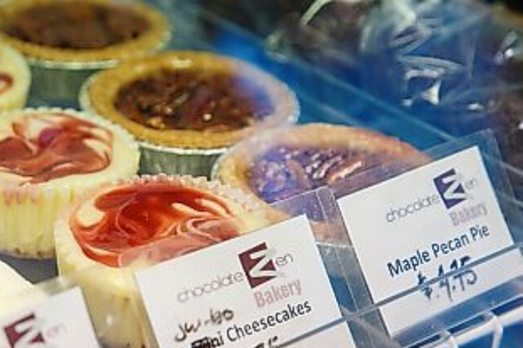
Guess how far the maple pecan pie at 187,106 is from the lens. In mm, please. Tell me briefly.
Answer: It's 853 millimetres away.
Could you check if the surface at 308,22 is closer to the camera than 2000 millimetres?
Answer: Yes
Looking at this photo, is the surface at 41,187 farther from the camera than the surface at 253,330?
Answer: Yes
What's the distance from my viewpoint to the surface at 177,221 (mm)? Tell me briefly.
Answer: 692 millimetres or so.
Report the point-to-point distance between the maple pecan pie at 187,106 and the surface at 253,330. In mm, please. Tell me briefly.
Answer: My estimate is 266 millimetres.
